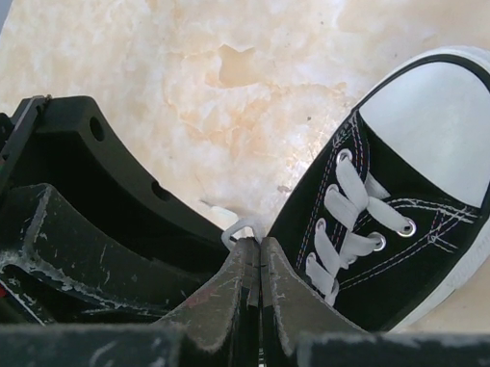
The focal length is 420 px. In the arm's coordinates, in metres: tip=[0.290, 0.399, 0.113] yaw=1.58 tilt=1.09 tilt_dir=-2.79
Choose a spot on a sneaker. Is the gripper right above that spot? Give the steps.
Sneaker: at (391, 224)
Spot straight below the gripper: (356, 245)
Gap right in the picture ≈ 0.031 m
Gap up in the picture ≈ 0.010 m
Picture right, in the arm's axes = (cos(yaw), sin(yaw)) = (cos(1.58), sin(1.58)) = (-0.009, 1.000)
Picture up, in the arm's axes = (-sin(yaw), cos(yaw)) = (-1.000, -0.009)
Move = gap right × picture right + gap up × picture up = 0.031 × (-0.009, 1.000) + 0.010 × (-1.000, -0.009) = (-0.010, 0.031) m
Goal = tip + move = (0.290, 0.399) + (-0.010, 0.031) = (0.280, 0.430) m
Distance to move = √((-0.010)² + 0.031²) = 0.033 m
Lined up (within 0.02 m)? 0.033 ≥ 0.02, so no
